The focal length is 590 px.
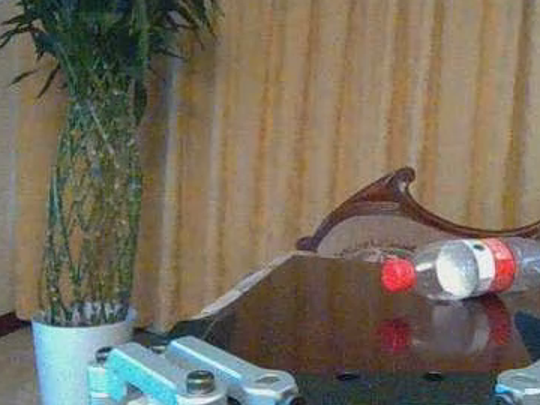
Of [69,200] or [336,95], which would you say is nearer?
[69,200]

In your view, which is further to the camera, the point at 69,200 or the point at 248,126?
the point at 248,126

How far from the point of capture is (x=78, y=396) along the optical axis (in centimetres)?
188.7

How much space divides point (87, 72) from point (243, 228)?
970 millimetres

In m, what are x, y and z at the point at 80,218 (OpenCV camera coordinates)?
(-0.632, 0.051, 2.095)

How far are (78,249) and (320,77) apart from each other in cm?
116.5

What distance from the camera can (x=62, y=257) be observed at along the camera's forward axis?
2.143m

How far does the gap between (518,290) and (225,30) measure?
84.67 inches

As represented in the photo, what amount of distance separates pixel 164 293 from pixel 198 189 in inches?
18.97

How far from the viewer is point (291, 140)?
2.547 meters

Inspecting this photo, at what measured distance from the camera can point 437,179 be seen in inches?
93.81

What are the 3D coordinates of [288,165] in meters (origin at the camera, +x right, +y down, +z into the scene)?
(0.087, -0.160, 2.563)

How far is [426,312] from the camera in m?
0.560

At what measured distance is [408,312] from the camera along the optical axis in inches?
22.02

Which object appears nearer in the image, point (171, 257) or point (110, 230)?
point (110, 230)

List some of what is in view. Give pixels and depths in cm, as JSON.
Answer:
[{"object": "white pot", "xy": [66, 365], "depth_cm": 198.8}, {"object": "red cap", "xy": [398, 273], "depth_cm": 57.3}]

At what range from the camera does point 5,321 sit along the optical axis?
9.403 ft

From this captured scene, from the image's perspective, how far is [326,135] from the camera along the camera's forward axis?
2.511 metres
